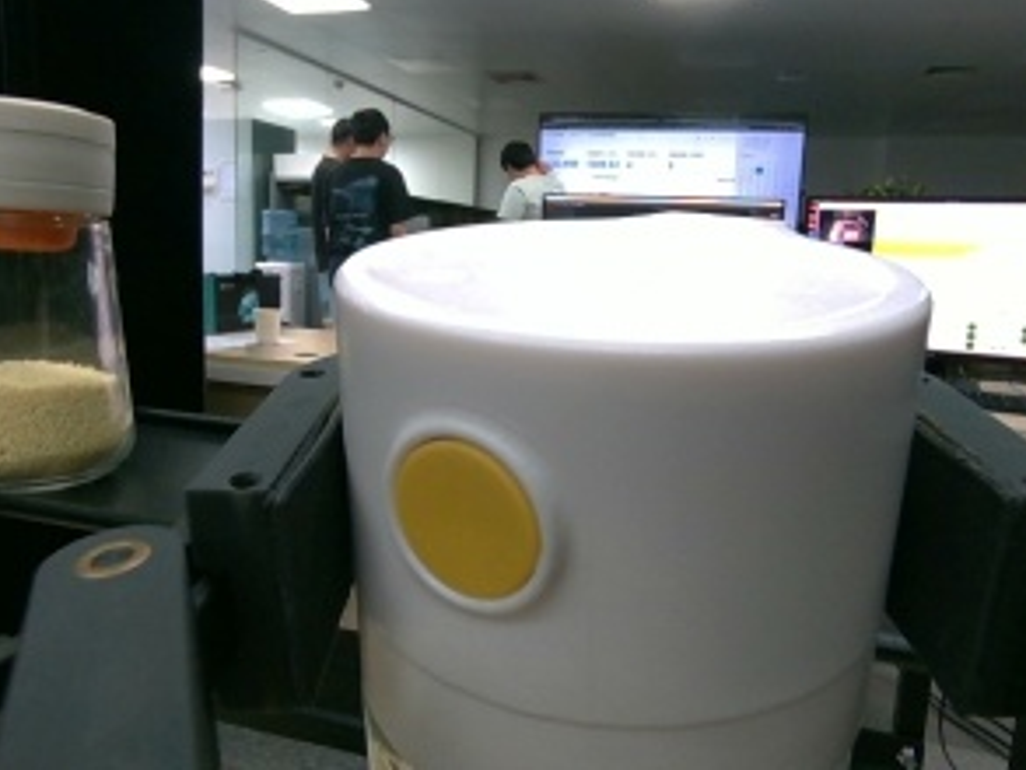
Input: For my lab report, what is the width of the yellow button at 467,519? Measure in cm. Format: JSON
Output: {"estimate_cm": 1.3}
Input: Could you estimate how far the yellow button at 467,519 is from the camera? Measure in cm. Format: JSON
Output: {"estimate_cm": 5.8}
